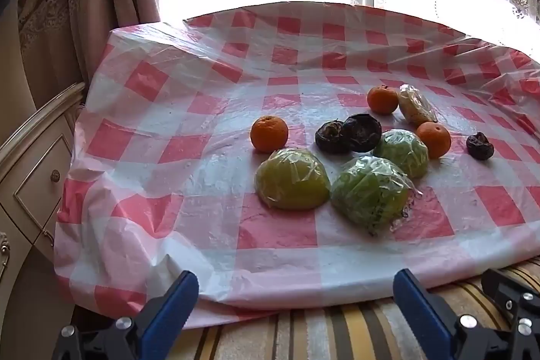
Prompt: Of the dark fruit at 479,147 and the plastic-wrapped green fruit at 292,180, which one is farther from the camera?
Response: dark fruit

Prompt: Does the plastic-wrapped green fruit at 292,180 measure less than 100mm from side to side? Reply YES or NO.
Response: YES

